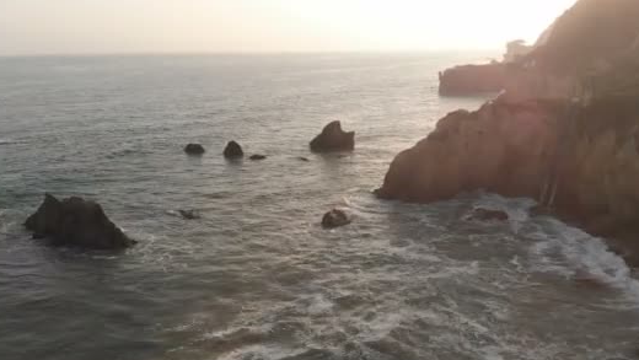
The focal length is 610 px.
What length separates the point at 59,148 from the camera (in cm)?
7952

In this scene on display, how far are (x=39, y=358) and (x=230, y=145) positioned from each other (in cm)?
4853

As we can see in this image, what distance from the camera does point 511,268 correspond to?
36.5 metres

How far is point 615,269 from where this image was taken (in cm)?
3525

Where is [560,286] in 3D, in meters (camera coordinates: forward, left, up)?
(33.44, -13.52, -5.99)

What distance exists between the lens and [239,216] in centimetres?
4969

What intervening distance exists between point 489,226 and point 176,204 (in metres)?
26.7

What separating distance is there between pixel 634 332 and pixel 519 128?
85.3 feet

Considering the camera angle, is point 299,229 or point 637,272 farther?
point 299,229

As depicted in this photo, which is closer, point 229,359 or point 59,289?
point 229,359

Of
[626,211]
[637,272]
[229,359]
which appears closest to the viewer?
[229,359]

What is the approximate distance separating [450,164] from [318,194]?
1262 cm

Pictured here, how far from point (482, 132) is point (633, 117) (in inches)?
498

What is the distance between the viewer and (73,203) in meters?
43.5

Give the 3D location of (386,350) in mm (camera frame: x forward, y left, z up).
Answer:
(27311, -3038, -7746)

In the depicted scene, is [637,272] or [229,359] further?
[637,272]

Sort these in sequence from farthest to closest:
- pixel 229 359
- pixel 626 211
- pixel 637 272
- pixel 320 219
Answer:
pixel 320 219 → pixel 626 211 → pixel 637 272 → pixel 229 359

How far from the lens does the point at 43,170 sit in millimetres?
66336

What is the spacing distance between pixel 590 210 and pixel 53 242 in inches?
1526

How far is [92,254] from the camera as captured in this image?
1620 inches

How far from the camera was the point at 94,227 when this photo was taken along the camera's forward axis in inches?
1673

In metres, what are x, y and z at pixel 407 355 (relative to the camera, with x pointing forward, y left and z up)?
(26.78, -3.91, -7.82)

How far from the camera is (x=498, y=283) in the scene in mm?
34341
